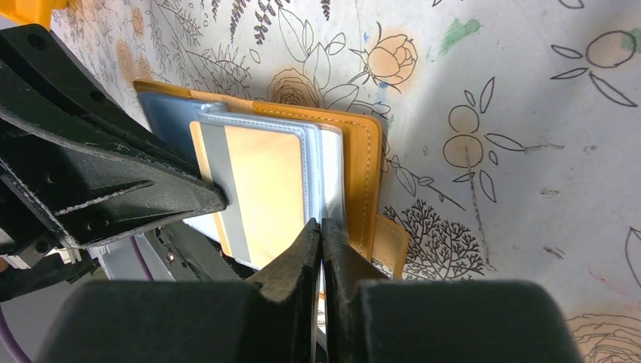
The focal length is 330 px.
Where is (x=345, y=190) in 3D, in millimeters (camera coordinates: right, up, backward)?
(9, -2, -138)

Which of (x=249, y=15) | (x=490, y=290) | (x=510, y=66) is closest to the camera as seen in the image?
(x=490, y=290)

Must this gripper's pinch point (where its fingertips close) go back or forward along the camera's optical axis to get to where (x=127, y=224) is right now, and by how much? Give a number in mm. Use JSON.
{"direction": "forward", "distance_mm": 21}

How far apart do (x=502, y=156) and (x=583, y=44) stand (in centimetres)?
3.2

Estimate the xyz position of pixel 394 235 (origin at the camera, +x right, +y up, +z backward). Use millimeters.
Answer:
(28, -20, -132)

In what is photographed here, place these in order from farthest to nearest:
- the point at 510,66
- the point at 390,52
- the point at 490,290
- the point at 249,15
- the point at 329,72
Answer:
the point at 249,15, the point at 329,72, the point at 390,52, the point at 510,66, the point at 490,290

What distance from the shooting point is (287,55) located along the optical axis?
144mm

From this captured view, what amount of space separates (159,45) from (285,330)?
0.24 m

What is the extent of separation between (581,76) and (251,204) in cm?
13.4

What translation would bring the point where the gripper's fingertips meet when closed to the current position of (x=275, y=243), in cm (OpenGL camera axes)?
(-2.4, -1.2, -2.0)

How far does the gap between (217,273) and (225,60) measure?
0.18m

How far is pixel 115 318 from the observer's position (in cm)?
3.2

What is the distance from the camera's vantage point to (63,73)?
0.506ft

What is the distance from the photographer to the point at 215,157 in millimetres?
153

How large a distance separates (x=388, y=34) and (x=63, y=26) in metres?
0.45

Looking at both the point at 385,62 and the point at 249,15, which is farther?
the point at 249,15

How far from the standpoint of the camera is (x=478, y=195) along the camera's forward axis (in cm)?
10.5

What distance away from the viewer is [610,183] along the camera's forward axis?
81 millimetres

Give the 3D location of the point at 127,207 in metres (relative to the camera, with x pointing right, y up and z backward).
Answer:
(-0.101, -0.012, -0.168)

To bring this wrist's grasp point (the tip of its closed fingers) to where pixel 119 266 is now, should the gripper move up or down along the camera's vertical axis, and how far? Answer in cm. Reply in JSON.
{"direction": "down", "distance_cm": 13.6}

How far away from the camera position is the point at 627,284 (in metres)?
0.09

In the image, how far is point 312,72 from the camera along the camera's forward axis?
137 mm

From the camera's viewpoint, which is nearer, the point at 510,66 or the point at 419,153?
the point at 510,66

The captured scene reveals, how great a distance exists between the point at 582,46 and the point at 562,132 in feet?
0.07

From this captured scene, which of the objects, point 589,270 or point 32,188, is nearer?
point 589,270

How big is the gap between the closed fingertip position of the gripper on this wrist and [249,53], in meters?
0.09

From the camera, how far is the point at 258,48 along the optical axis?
155 millimetres
